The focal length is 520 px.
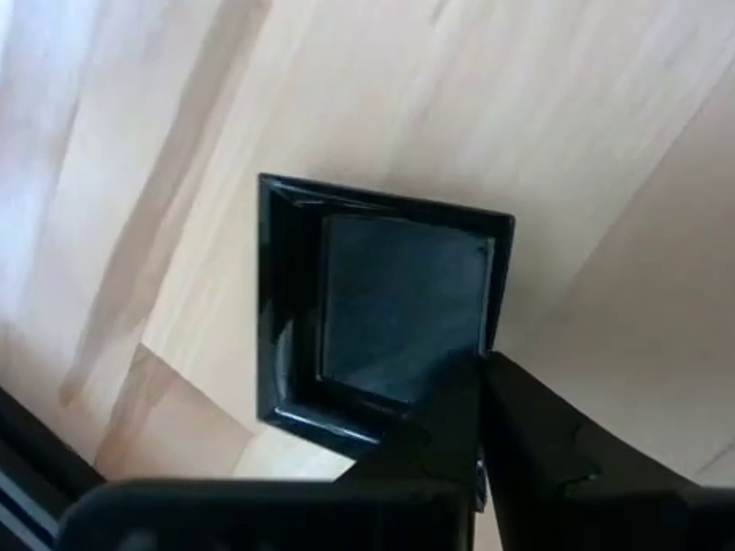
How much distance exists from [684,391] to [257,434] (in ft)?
0.377

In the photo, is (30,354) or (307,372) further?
(30,354)

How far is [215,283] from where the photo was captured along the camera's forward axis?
0.151m

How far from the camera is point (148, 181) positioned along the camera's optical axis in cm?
15.3

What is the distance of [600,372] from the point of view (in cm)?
11.2

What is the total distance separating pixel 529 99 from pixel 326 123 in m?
0.049

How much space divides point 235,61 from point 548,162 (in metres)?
0.083

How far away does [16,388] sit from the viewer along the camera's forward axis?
19.4cm

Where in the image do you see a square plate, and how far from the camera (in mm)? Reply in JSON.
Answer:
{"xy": [383, 304], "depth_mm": 121}

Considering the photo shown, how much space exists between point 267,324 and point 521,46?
0.085 metres

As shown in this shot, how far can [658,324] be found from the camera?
0.106 meters

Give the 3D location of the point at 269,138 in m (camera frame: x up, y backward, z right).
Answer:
(0.035, -0.135, -0.025)

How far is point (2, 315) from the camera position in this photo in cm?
18.9

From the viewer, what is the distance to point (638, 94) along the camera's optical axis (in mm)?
100

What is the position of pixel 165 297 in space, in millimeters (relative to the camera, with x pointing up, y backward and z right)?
(-7, -159, -60)

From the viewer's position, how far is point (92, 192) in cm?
16.2

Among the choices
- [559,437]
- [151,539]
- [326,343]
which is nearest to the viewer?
[151,539]

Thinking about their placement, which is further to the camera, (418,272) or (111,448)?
(111,448)
